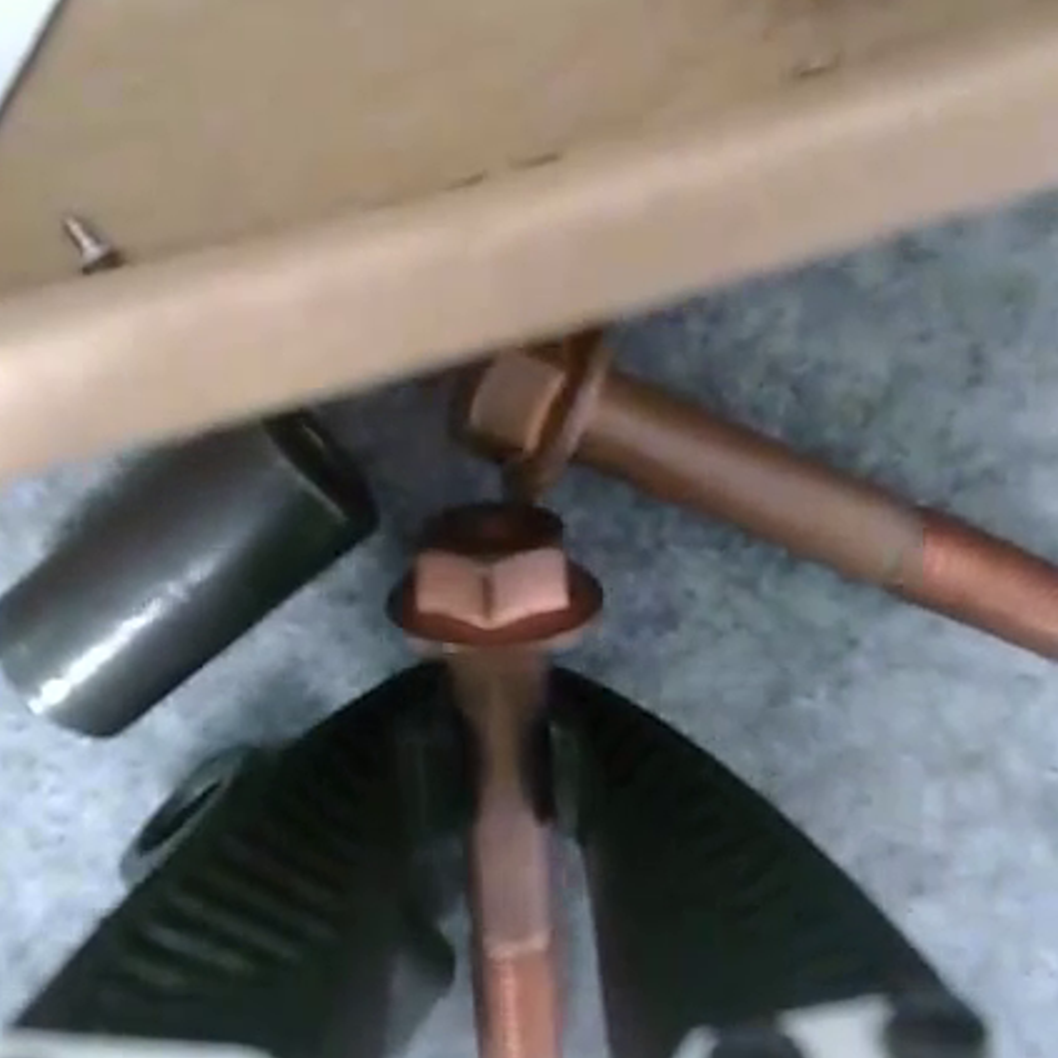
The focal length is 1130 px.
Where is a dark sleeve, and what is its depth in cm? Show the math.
Pixel: (176, 569)
Edges: (13, 687), (331, 436)
Size in the image = √((331 − 13)² + (687 − 436)²) = 405 px
Real size ≈ 3.7 cm
Distance = focal length × real size / size in the image = 1130 × 3.7 / 405 = 10.3 cm
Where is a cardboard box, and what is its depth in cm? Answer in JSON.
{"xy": [516, 258], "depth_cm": 4.5}
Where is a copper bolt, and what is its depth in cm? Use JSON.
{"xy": [506, 869], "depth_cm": 11.5}
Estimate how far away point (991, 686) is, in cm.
13.0
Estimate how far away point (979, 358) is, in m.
0.12
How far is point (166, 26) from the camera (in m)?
0.10
